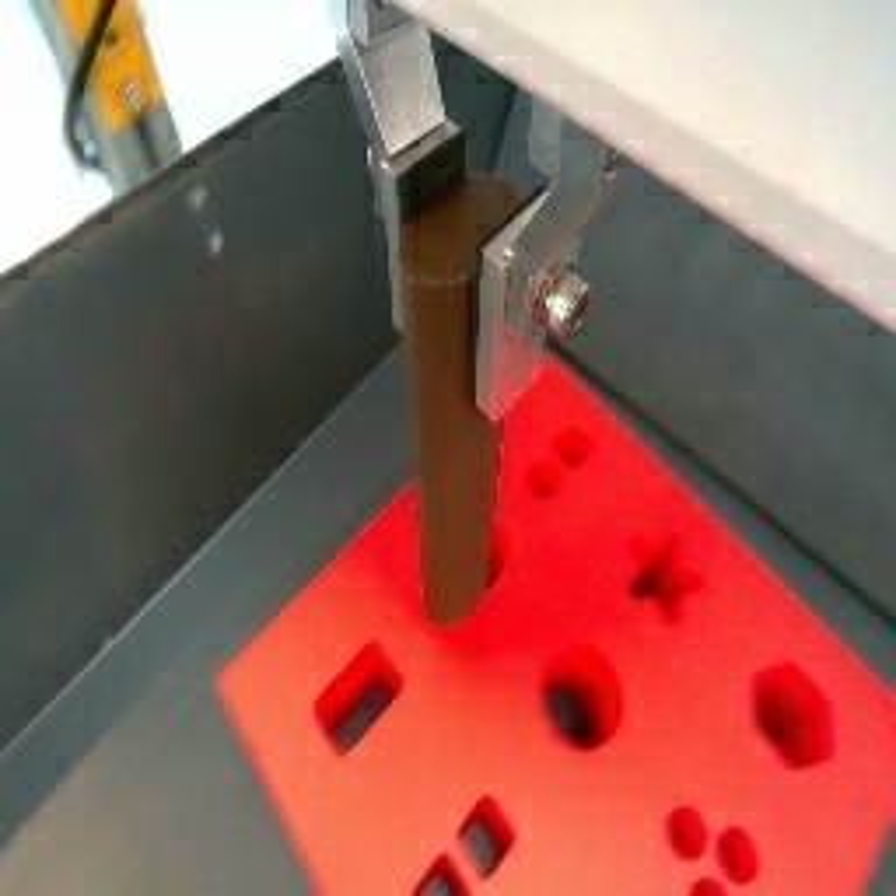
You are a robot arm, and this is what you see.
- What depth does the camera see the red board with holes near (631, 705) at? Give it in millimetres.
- 245 millimeters.
